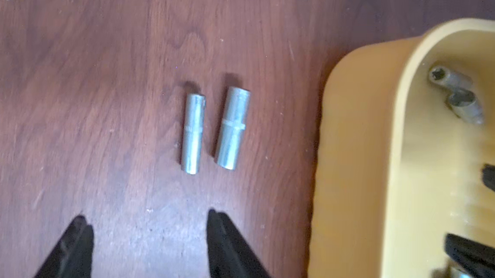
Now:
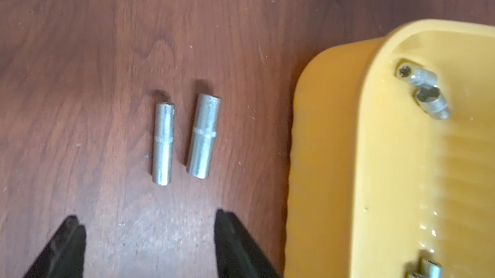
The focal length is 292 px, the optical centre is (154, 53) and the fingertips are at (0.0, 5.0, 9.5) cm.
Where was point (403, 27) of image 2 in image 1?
[440, 27]
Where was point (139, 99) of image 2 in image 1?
[170, 89]
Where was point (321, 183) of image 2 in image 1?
[352, 180]
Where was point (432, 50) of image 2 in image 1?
[468, 51]
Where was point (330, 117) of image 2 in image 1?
[362, 114]
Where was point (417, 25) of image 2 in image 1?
[454, 24]
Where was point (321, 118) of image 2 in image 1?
[353, 115]
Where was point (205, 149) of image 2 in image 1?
[233, 140]
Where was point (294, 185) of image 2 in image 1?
[321, 183]
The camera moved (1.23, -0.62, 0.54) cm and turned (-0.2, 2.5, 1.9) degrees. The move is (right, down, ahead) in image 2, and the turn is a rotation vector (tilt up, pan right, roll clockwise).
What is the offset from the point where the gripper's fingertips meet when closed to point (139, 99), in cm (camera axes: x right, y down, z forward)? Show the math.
Match in image 1: (170, 89)
Lens distortion: small
With the camera's turn undone = (170, 89) rotated by (0.2, -2.5, -1.9) degrees = (158, 88)
Disparity in x = 158 − 139 = 19 px
Pixels from centre = 158 − 154 = 4 px
Depth = (focal length × move right − pixels from centre × move ahead) / disparity = (292 × 1.23 − 4 × 0.54) / 19 = (359.16 − 2.16) / 19 = 357 / 19 = 18.8 cm
Right of the camera ≈ -1.0 cm
Down from the camera ≈ 2.8 cm
Offset = (right, down, depth) − fingertips = (-1.0, 2.8, 18.8) − (0.0, 5.0, 9.5) = (-1.0, -2.2, 9.3) cm
Between the fingers? no
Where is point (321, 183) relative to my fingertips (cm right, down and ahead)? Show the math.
Match in image 1: (352, 180)
Lens distortion: small, but non-square pixels can throw off triangulation
Estimated depth ≈ 16.7 cm
Right of the camera ≈ 9.6 cm
Down from the camera ≈ 7.0 cm
Offset = (right, down, depth) − fingertips = (9.6, 7.0, 16.7) − (0.0, 5.0, 9.5) = (9.6, 2.0, 7.2) cm
Between the fingers? no
